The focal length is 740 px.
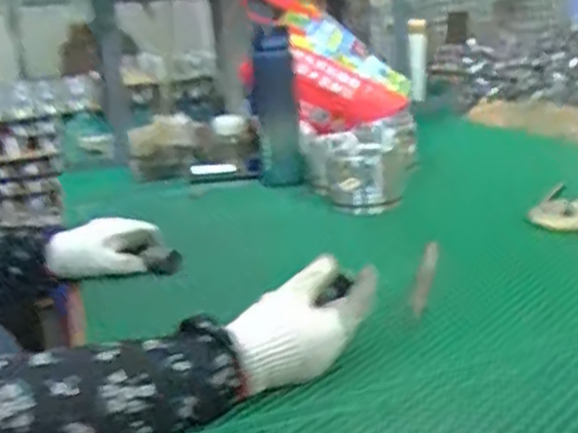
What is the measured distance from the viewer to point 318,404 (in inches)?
23.42

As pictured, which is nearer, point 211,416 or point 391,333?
point 211,416

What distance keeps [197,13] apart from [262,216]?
27.16 inches

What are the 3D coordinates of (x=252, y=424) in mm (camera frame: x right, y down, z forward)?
(-28, 162, 576)

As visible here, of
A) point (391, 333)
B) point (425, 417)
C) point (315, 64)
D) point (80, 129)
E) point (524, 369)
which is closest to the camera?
point (425, 417)

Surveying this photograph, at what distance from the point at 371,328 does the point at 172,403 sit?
0.220 metres

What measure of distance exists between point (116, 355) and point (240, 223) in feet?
2.187

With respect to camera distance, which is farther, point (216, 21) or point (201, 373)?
point (216, 21)

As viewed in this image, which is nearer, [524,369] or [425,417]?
[425,417]

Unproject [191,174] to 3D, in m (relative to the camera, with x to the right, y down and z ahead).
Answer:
(-0.169, -0.074, 1.291)

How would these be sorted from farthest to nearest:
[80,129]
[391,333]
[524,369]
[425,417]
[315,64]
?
[80,129] → [315,64] → [391,333] → [524,369] → [425,417]

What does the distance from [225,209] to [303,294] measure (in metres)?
0.629

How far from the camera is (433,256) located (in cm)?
87.0

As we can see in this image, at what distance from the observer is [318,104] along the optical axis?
133.9cm

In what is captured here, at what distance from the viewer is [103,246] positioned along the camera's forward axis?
2.882 ft

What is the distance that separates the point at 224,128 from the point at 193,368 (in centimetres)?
81.7

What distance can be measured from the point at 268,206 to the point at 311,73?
260 mm

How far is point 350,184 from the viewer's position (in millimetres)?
1062

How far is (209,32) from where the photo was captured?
1.860 metres

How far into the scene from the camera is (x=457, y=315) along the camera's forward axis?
2.377 feet

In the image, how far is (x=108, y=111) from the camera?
204.1cm

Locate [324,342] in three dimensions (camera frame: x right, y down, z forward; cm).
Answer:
(3.0, 10.6, 61.7)

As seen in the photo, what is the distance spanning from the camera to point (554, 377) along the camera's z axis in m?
0.605
